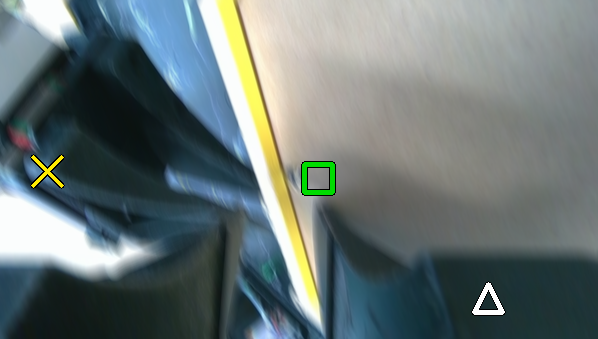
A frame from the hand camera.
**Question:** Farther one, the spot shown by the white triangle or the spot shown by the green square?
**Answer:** The spot shown by the green square.

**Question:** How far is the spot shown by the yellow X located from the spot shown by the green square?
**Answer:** Approximately 10 cm.

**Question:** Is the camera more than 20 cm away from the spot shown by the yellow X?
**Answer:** No.

